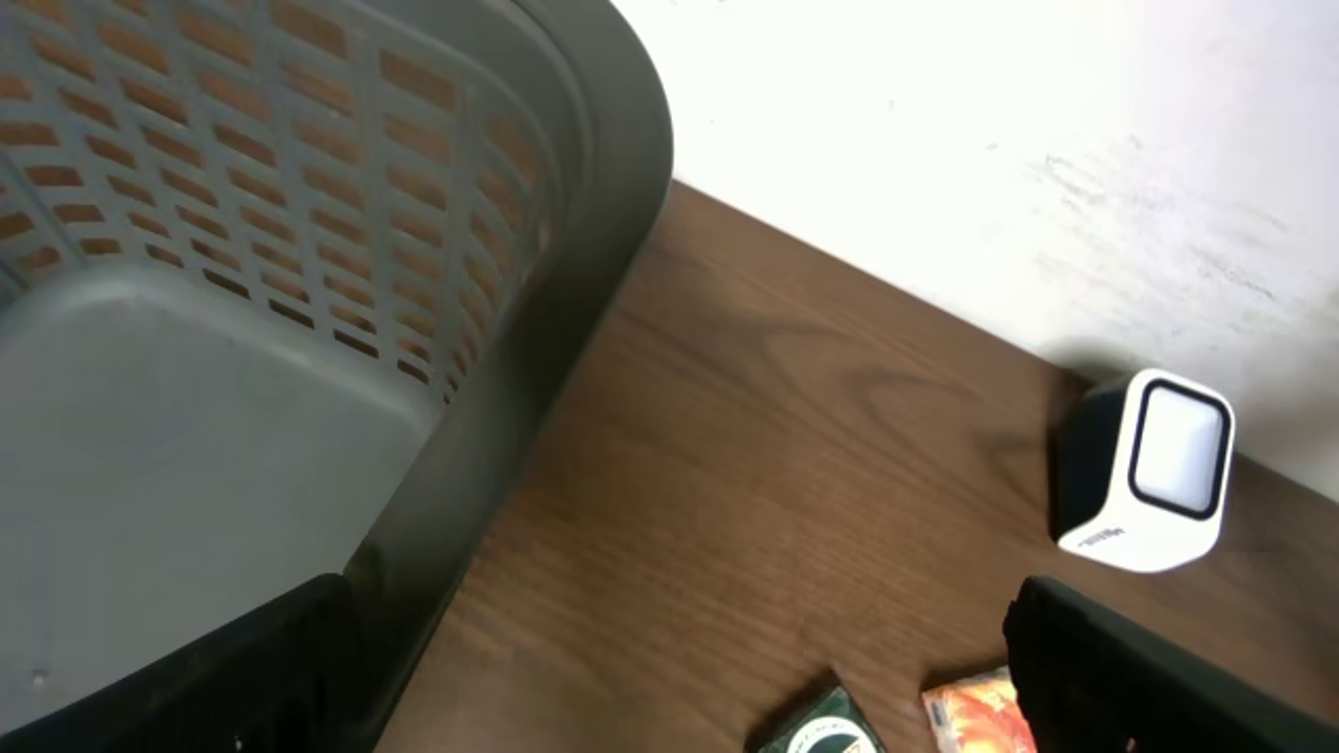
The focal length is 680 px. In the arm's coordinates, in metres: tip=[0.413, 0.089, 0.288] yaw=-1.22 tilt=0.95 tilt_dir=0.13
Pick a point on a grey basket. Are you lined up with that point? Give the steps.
Grey basket: pixel (331, 189)
Spot straight below the gripper: (501, 688)
Gap right in the image: about -0.095 m
Gap up in the image: about 0.166 m
Image right, in the arm's axes = (cos(yaw), sin(yaw)) = (cos(-1.22), sin(-1.22)) = (0.344, -0.939)
Image up, in the arm's axes = (-sin(yaw), cos(yaw)) = (0.939, 0.344)
Move = gap right * image right + gap up * image up = -0.095 * (0.344, -0.939) + 0.166 * (0.939, 0.344) = (0.123, 0.146) m
Target = tip + move = (0.413, 0.089) + (0.123, 0.146) = (0.536, 0.235) m
Length of the move = sqrt(0.123^2 + 0.146^2) = 0.191 m
Lined up (within 0.02 m)? 0.191 >= 0.02, so no
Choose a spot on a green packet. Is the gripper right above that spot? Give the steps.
Green packet: pixel (829, 720)
Spot straight below the gripper: (501, 688)
Gap right in the image: about 0.171 m
Gap up in the image: about -0.015 m
Image right, in the arm's axes = (cos(yaw), sin(yaw)) = (cos(-1.22), sin(-1.22)) = (0.344, -0.939)
Image up, in the arm's axes = (-sin(yaw), cos(yaw)) = (0.939, 0.344)
Move = gap right * image right + gap up * image up = 0.171 * (0.344, -0.939) + (-0.015) * (0.939, 0.344) = (0.045, -0.166) m
Target = tip + move = (0.413, 0.089) + (0.045, -0.166) = (0.458, -0.077) m
Length of the move = sqrt(0.045^2 + (-0.166)^2) = 0.172 m
Lined up (within 0.02 m)? 0.172 >= 0.02, so no
